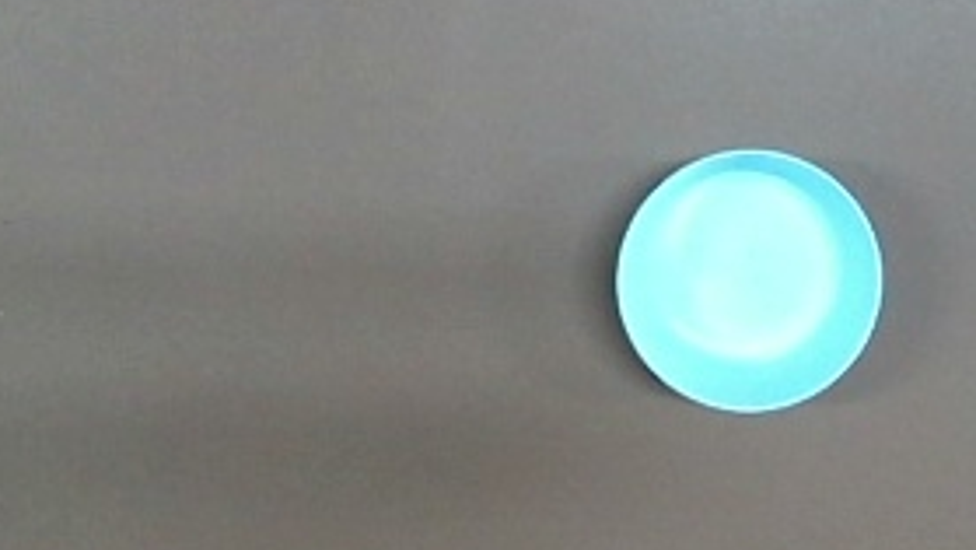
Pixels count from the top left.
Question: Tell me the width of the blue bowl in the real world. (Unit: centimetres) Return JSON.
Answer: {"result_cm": 12.5}

